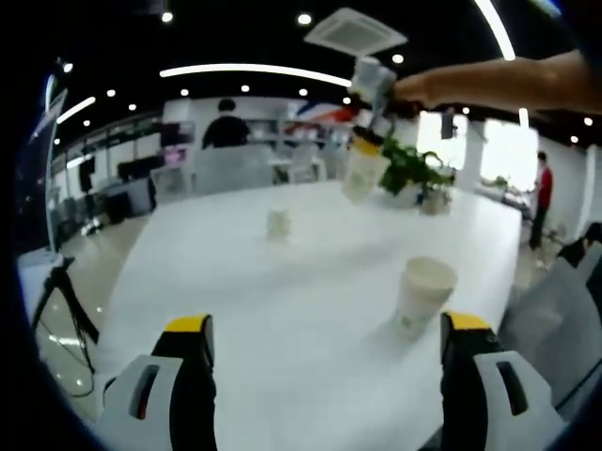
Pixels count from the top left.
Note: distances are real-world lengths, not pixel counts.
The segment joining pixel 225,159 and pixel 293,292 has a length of 39 inches.
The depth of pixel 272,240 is 20 inches.
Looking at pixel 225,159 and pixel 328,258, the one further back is pixel 225,159.
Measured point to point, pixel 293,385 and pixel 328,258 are 11 inches apart.
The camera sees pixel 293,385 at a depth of 7 inches.
